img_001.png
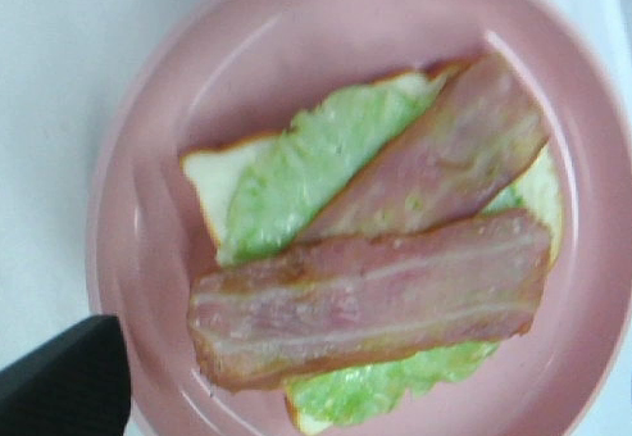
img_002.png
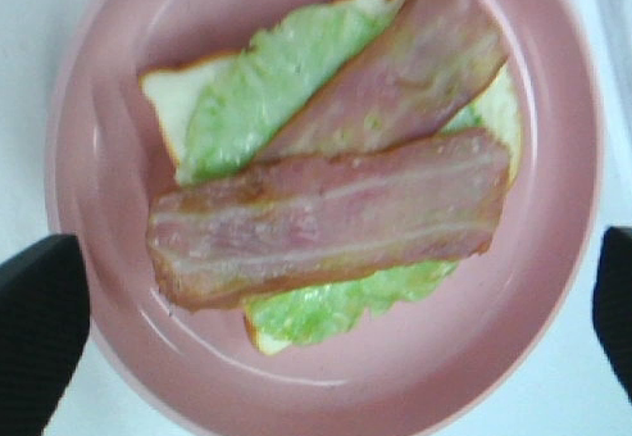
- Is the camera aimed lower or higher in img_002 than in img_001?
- lower
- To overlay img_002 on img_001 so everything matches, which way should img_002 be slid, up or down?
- down
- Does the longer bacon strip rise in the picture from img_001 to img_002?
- yes
